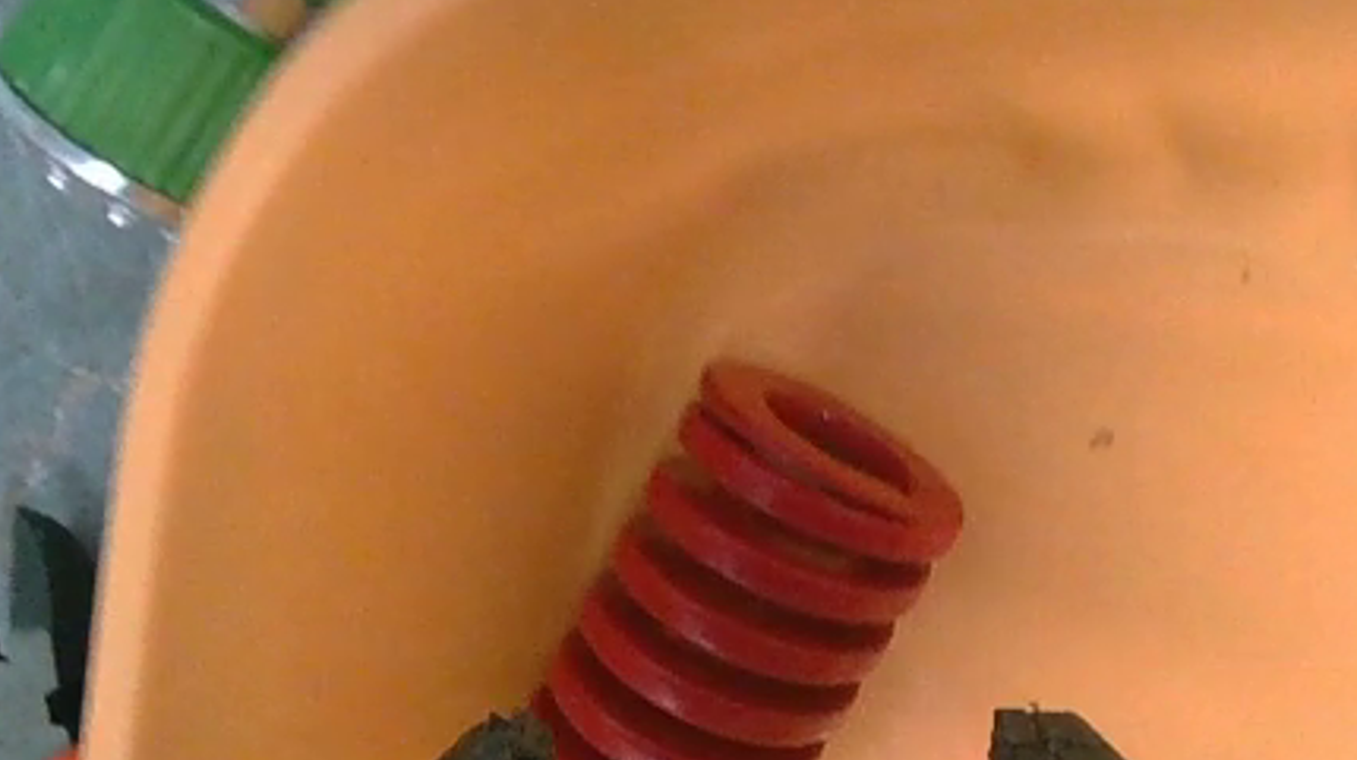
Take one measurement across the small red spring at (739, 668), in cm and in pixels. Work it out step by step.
Real size ≈ 2.7 cm
Edges: (598, 581), (834, 727)
Size in the image = √((834 - 598)² + (727 - 581)²) = 278 px
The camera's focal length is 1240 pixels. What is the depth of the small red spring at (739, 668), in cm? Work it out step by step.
Distance from the camera = focal length × real size / size in the image = 1240 × 2.7 / 278 = 12.0 cm
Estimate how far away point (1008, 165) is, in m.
0.125
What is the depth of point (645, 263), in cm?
13.4
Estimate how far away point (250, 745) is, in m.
0.107
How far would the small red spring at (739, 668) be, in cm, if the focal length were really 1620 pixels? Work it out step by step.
Distance from the camera = focal length × real size / size in the image = 1620 × 2.7 / 278 = 15.7 cm
